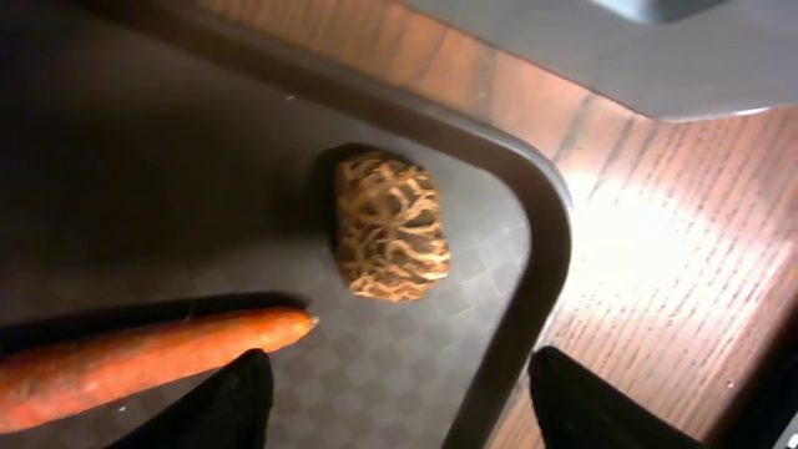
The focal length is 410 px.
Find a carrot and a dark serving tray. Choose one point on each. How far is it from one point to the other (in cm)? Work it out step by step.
Carrot: at (62, 378), depth ≈ 14.1 cm
Dark serving tray: at (181, 131), depth ≈ 14.8 cm
Difference in the image plane ≈ 9.7 cm
Depth difference = 14.8 − 14.1 = 0.7 cm
Distance = √(difference in the image plane² + depth difference²) = √(9.7² + 0.7²) = 9.7 cm
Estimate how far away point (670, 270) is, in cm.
18.1
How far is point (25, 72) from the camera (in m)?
0.140
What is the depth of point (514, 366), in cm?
17.2
